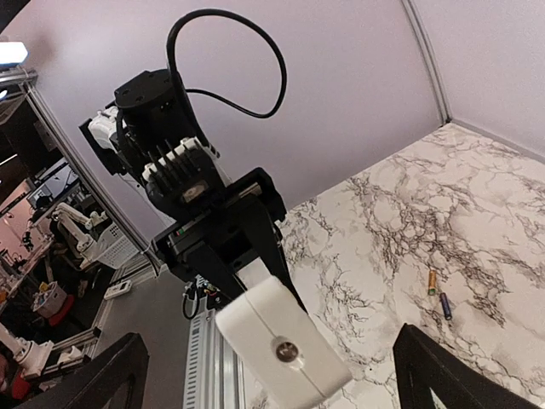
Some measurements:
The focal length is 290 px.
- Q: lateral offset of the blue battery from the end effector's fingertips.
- 25.4 centimetres to the right
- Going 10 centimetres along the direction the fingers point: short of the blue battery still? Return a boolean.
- True
